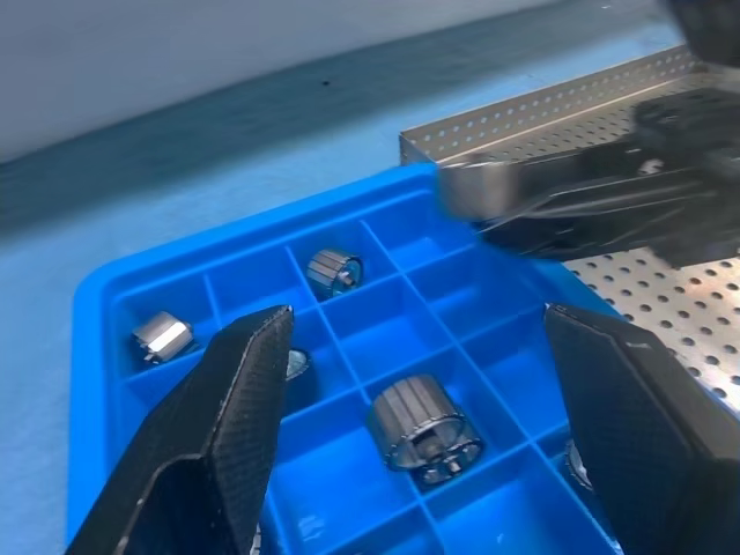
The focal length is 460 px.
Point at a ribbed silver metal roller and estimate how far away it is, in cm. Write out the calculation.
Pixel: (414, 422)
Opposite edges: (396, 382), (435, 461)
Span in pixels = √((435 − 396)² + (461 − 382)²) = 88 px
Actual span ≈ 3.4 cm
Distance = focal length × actual span / span in pixels = 460 × 3.4 / 88 = 17.8 cm
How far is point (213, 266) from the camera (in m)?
0.267
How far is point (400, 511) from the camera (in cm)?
16.9
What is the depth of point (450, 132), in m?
0.389
